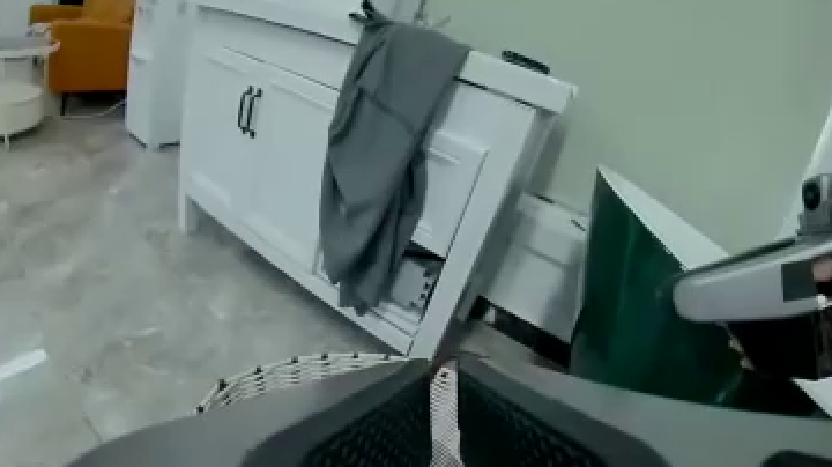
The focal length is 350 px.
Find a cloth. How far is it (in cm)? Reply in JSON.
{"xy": [400, 72], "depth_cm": 55.7}
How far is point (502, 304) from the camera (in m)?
1.204
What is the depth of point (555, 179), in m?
1.144
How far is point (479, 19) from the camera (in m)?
1.136
